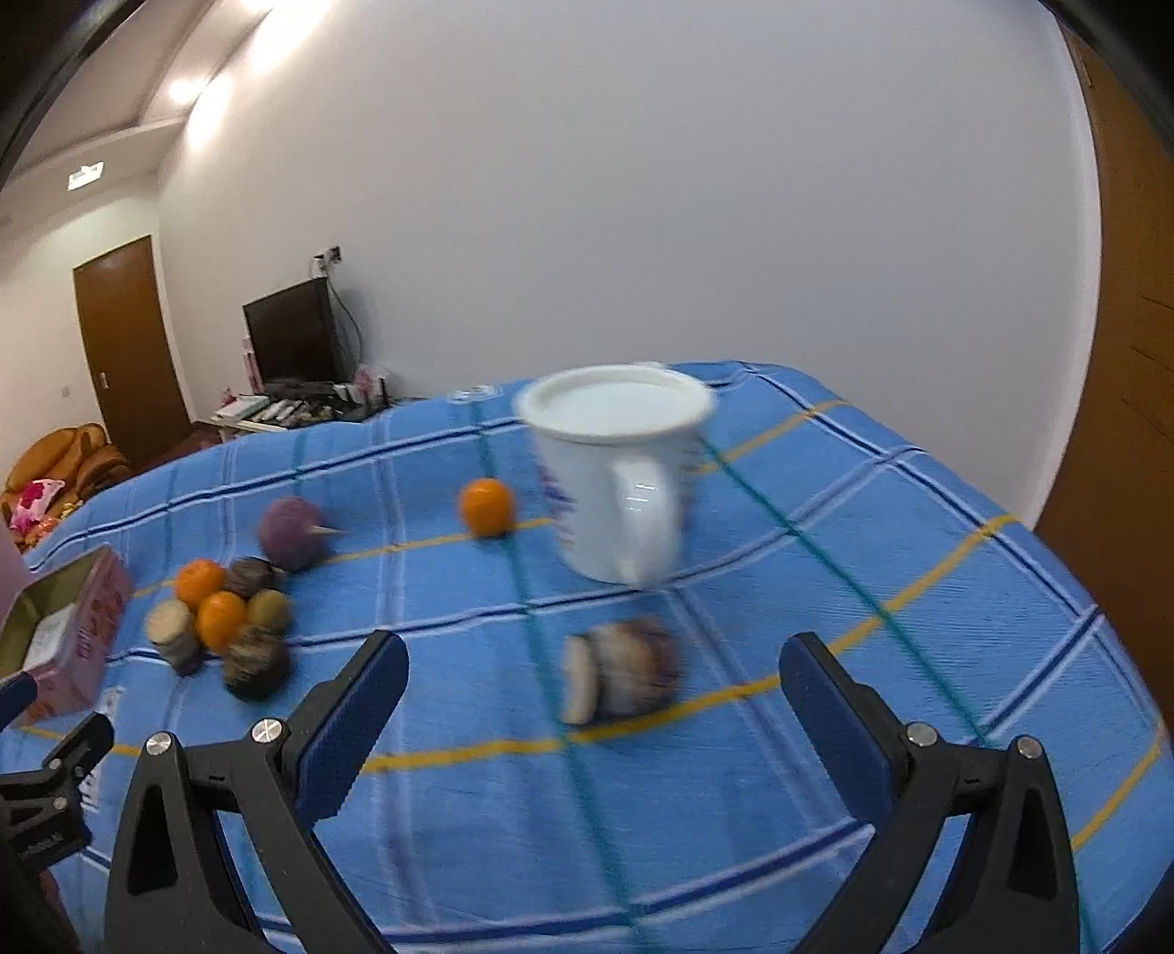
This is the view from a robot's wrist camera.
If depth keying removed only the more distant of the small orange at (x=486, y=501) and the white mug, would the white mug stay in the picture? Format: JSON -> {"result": "yes"}
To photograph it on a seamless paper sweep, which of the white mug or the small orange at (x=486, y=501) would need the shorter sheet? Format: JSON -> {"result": "the small orange"}
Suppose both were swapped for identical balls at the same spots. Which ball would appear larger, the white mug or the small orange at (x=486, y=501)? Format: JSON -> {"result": "the white mug"}
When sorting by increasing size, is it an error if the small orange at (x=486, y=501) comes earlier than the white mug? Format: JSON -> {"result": "no"}
